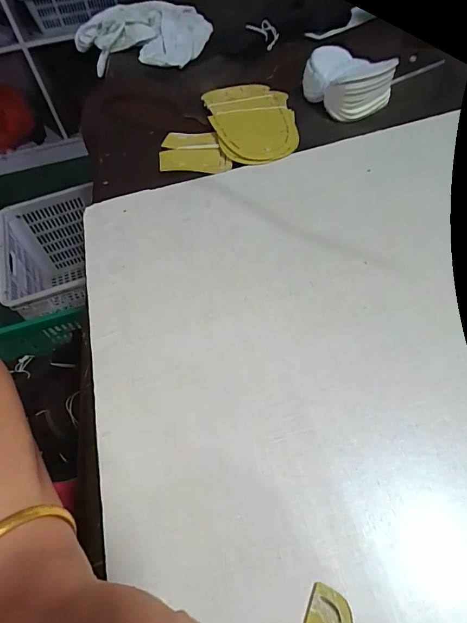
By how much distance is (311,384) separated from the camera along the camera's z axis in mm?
260

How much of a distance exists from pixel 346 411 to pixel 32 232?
1.321m

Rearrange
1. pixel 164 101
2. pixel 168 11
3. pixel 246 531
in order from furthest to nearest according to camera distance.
pixel 168 11
pixel 164 101
pixel 246 531

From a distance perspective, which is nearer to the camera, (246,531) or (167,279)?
(246,531)

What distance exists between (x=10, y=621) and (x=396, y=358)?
254mm

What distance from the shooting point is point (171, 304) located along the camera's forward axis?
311 mm

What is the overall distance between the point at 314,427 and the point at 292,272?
138 millimetres

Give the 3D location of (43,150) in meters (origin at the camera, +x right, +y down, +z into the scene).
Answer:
(-0.957, -0.812, 1.875)

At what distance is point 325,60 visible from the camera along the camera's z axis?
1.587 feet

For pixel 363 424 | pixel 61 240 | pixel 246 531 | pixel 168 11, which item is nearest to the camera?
pixel 246 531

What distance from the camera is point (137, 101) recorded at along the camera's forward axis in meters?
0.571

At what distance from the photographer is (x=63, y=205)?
124.5 centimetres

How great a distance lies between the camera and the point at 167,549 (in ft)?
0.672

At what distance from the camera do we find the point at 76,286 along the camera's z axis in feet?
3.238

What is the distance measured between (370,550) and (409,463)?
0.179ft

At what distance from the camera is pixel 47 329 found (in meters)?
0.938

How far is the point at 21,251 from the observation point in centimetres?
120.2

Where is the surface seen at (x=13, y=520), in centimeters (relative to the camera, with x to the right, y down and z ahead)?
(-10.1, 9.6, 17.1)

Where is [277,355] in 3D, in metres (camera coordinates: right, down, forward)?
(0.033, 0.033, 0.276)

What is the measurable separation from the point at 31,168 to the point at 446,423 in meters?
2.250

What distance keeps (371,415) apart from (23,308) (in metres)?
0.965

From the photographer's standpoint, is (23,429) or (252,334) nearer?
(23,429)
